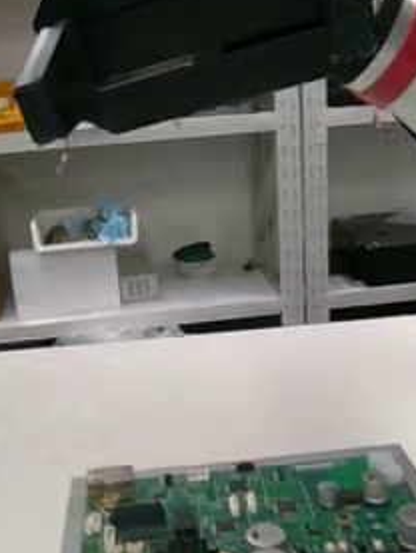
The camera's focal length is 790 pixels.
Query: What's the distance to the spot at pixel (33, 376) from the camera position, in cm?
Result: 101.0 centimetres
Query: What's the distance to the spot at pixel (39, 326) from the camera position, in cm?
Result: 275.3 centimetres
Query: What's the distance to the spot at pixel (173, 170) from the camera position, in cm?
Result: 299.7 centimetres
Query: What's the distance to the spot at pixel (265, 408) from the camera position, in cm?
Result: 88.5 centimetres
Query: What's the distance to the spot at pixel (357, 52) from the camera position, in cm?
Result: 28.7 centimetres
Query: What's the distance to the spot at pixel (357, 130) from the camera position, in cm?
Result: 304.2 centimetres
